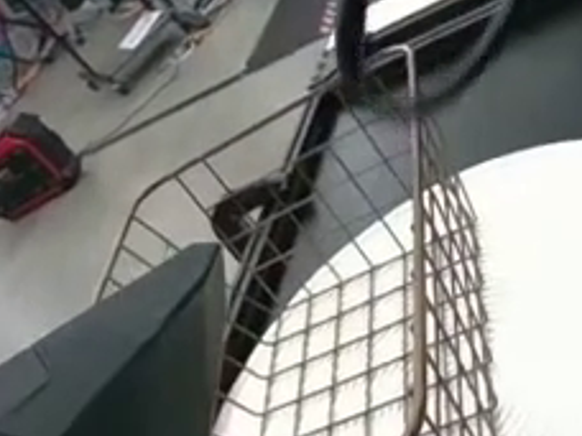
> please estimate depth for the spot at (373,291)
0.539 m.
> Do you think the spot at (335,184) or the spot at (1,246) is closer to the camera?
The spot at (335,184).
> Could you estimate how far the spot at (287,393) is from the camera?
0.525 m.
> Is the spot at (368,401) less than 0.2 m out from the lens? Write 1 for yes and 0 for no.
0
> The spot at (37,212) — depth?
3.757 m.
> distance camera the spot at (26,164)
3.657 m.
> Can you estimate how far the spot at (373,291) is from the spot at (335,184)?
0.146 m.
